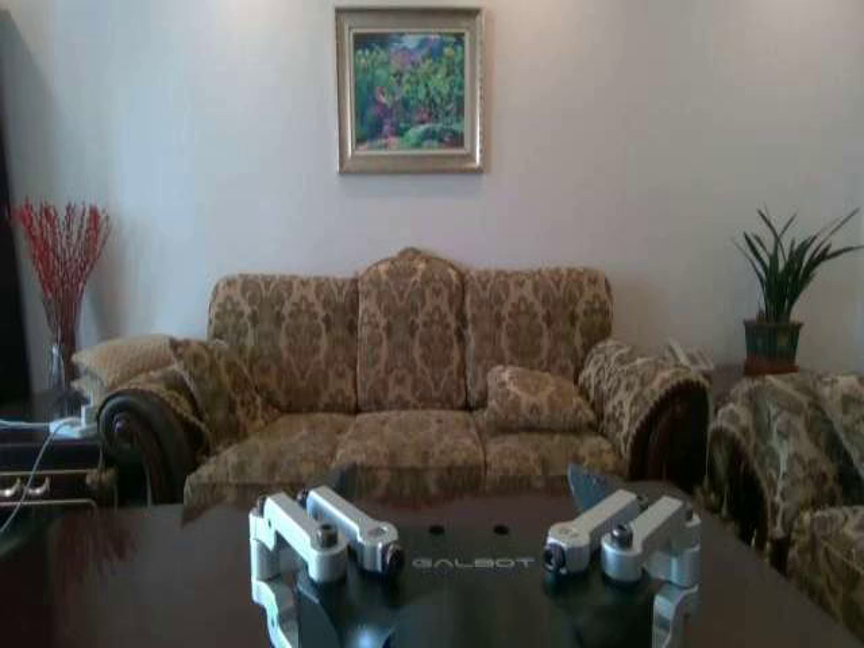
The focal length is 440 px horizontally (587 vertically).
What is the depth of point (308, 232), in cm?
245.2
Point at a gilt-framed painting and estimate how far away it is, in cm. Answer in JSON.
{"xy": [409, 64], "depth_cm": 237.5}
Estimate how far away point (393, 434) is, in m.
1.75
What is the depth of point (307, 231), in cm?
245.1
